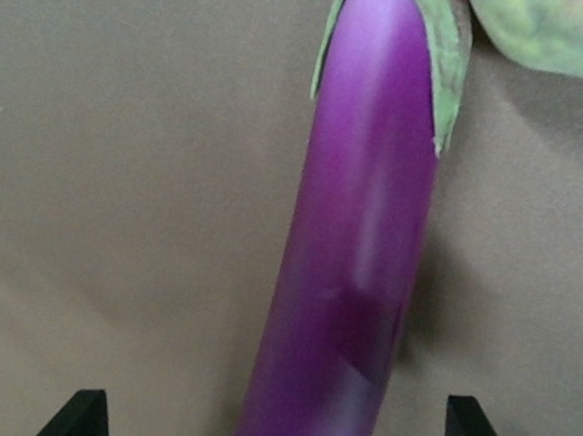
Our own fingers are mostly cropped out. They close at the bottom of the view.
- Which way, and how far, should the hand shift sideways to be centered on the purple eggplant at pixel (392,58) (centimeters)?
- 2.9 cm right, approximately.
